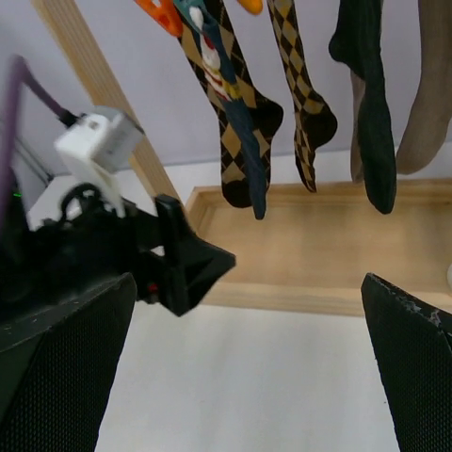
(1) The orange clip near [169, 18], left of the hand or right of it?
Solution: left
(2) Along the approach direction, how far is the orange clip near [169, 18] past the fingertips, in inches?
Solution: around 10.6 inches
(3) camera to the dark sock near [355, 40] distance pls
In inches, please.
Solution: around 12.1 inches
